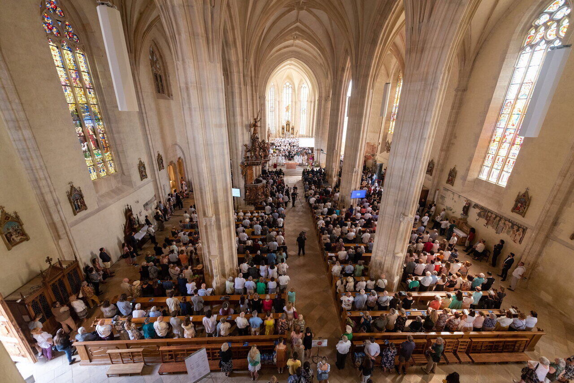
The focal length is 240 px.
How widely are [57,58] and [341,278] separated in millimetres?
13789

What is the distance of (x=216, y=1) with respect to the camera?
24.0ft

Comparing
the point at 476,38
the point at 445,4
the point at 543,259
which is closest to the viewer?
the point at 445,4

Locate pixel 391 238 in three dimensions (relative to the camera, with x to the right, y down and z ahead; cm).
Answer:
(402, 181, 924)

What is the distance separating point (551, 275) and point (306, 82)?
151 feet

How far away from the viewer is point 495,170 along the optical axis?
12.7 meters

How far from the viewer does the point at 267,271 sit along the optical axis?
898 centimetres

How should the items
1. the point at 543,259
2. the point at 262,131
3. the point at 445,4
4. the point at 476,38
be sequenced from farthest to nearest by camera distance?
1. the point at 262,131
2. the point at 476,38
3. the point at 543,259
4. the point at 445,4

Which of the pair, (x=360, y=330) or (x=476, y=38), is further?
(x=476, y=38)

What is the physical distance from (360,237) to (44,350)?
11.8 meters

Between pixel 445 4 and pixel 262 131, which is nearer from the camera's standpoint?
pixel 445 4

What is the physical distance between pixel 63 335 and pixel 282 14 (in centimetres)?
2254

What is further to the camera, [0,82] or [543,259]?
[543,259]

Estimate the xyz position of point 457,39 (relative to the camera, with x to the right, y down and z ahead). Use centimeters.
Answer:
(495, -443, 697)

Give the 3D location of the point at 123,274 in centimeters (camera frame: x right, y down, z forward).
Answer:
(-714, 362, 1044)

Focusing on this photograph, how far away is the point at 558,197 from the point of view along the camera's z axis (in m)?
9.07

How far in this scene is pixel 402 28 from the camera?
52.1ft

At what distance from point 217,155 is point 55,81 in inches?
255

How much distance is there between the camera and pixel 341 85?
21.0 meters

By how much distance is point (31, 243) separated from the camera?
763 cm

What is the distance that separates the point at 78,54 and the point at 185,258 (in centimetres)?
998

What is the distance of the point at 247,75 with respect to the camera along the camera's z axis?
1702cm

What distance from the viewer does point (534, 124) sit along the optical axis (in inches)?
252
